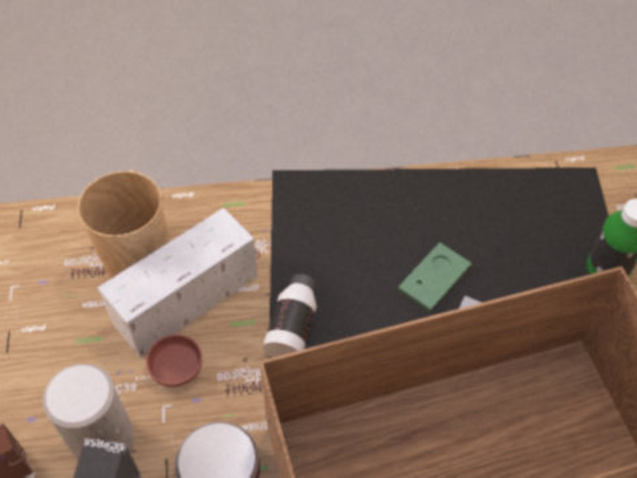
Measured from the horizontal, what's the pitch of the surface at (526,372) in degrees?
Roughly 0 degrees.
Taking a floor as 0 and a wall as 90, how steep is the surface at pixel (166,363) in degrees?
Roughly 0 degrees.
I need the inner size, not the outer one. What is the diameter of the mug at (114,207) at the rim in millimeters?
Roughly 88 mm.
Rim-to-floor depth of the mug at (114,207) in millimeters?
Roughly 117 mm.
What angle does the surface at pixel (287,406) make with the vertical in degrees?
Roughly 0 degrees.
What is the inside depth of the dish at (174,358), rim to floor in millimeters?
Roughly 14 mm.
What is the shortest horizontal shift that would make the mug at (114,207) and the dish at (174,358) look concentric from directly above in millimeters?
Roughly 152 mm.
